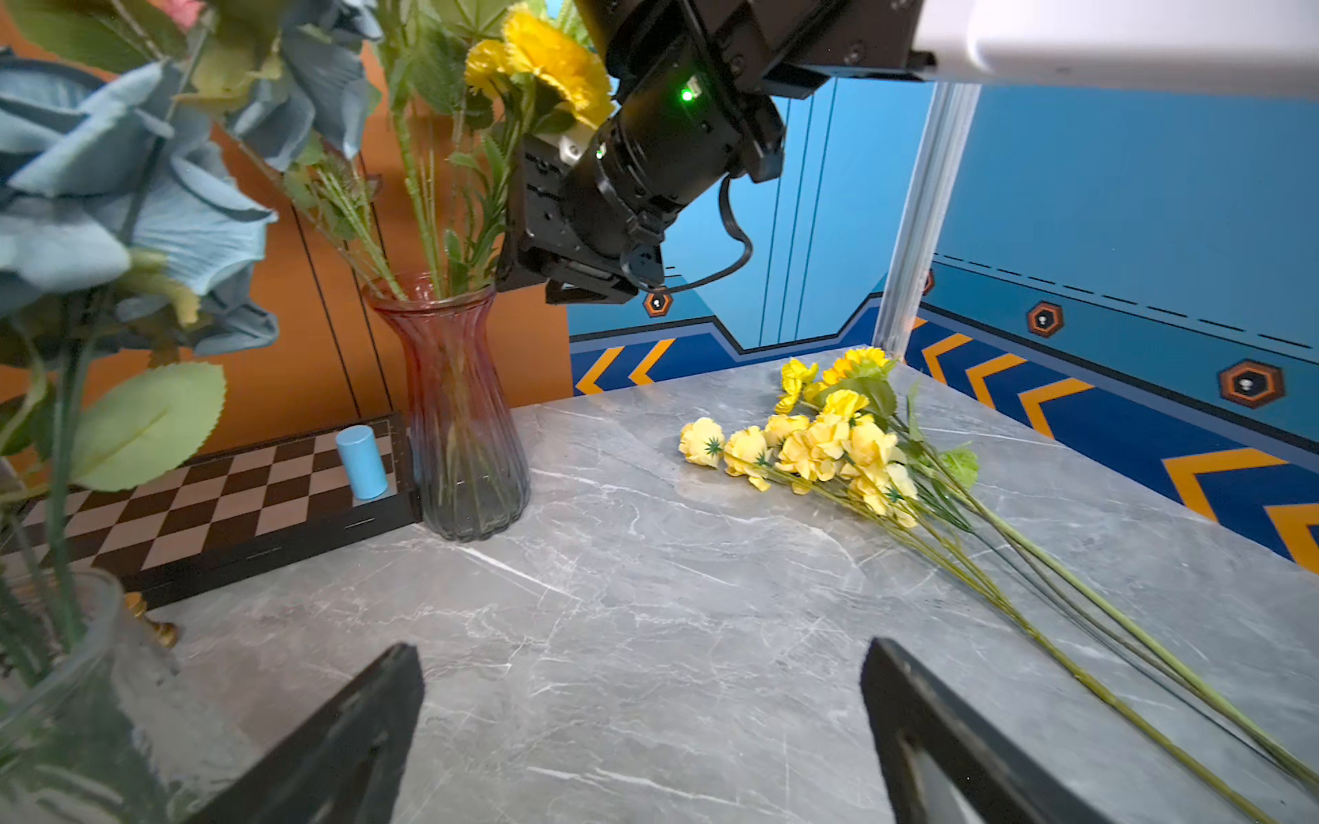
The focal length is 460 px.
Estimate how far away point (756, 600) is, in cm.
37.7
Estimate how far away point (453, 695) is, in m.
0.312
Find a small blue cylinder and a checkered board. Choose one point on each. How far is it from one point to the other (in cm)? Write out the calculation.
Small blue cylinder: at (354, 441), depth ≈ 39.5 cm
Checkered board: at (249, 510), depth ≈ 40.8 cm
Offset in the image plane ≈ 11.7 cm
Depth offset = 40.8 − 39.5 = 1.3 cm
Straight-line distance = √(offset in the image plane² + depth offset²) = √(11.7² + 1.3²) = 11.8 cm
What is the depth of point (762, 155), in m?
0.204
